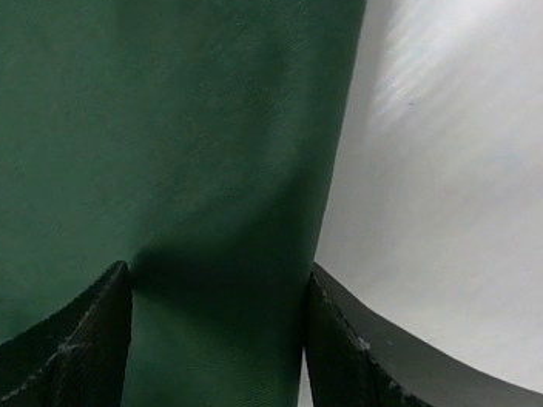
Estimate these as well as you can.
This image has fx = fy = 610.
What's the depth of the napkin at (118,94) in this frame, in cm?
14.0 cm
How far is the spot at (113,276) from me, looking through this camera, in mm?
131 mm
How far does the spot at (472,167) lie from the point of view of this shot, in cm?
13.5 cm
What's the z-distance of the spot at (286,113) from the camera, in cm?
13.1 cm
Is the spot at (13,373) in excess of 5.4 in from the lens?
No
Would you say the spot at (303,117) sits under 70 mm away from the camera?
No
